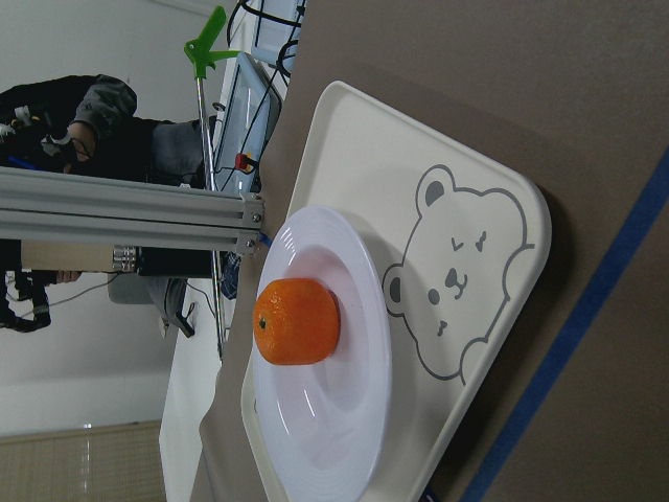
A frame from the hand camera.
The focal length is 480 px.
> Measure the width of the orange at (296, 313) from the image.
About 0.066 m across.
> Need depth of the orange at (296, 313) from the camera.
That's 0.360 m.
